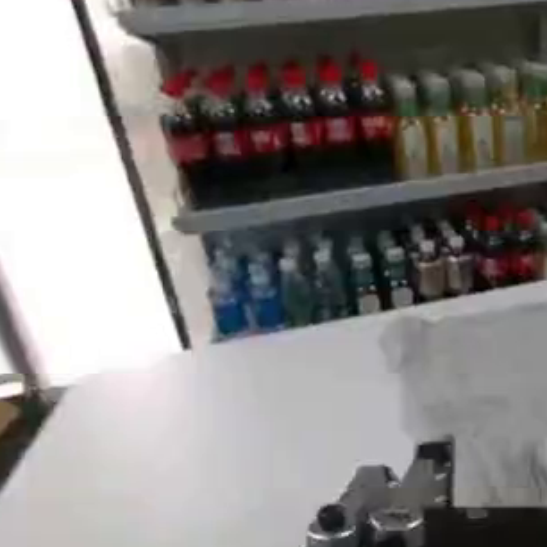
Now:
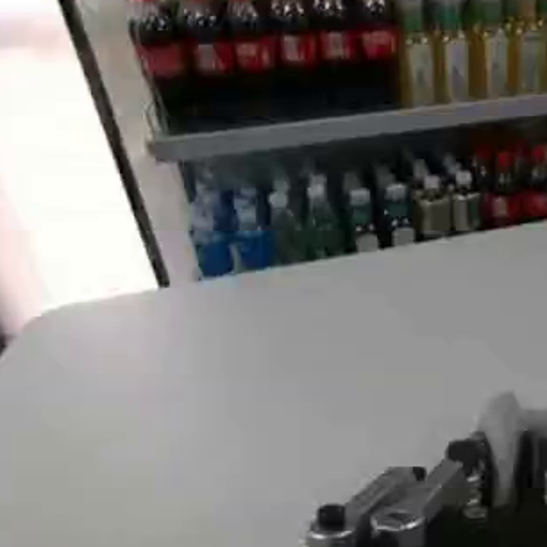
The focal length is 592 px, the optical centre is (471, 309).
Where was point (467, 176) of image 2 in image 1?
[460, 239]
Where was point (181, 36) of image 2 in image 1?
[204, 127]
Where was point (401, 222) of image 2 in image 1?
[400, 283]
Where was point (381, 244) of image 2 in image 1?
[382, 304]
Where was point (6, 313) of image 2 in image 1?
[42, 368]
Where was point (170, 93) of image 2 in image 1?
[195, 176]
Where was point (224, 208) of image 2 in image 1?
[239, 272]
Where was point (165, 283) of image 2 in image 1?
[186, 341]
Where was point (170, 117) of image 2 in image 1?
[195, 195]
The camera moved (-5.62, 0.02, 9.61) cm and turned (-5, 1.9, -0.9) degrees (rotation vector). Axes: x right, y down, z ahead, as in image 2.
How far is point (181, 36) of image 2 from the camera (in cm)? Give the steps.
Match in image 1: (204, 127)
Lens distortion: small
Without the rotation = (204, 127) rotated by (5, -1.9, 0.9) degrees = (174, 61)
Disparity in y = 61 - 36 = 25 px
Pixels from centre = 61 - 309 = -248 px
Depth = (focal length * move down - pixels from centre * move ahead) / disparity = (592 * 0.02 - (-248) * 9.61) / 25 = (11.84 - (-2383.28)) / 25 = 2395.12 / 25 = 95.8 cm
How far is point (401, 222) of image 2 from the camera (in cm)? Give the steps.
Match in image 1: (400, 283)
Lens distortion: small
Without the rotation = (400, 283) rotated by (5, -1.9, 0.9) degrees = (380, 229)
Disparity in x = 380 - 401 = -21 px
Pixels from centre = 380 - 471 = -91 px
Depth = (focal length * move right - pixels from centre * move ahead) / disparity = (592 * (-5.62) - (-91) * 9.61) / (-21) = (-3327.04 - (-874.51)) / (-21) = -2452.53 / (-21) = 116.8 cm
